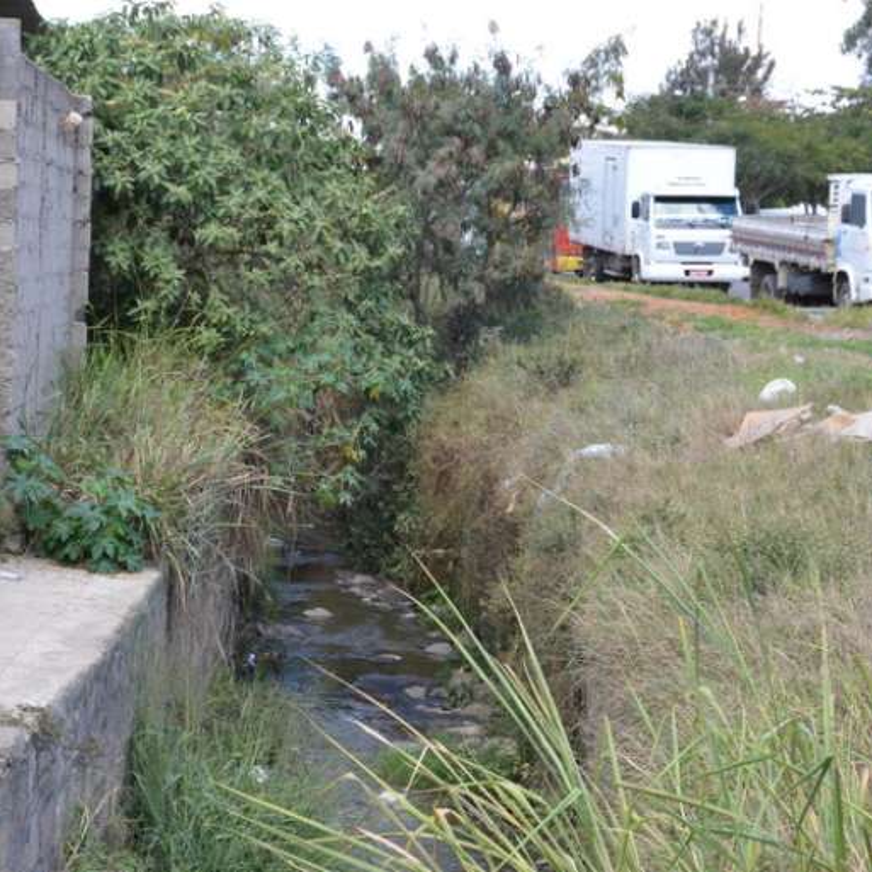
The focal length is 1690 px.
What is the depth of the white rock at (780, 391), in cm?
1269.5
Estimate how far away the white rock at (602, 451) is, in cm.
1130.5
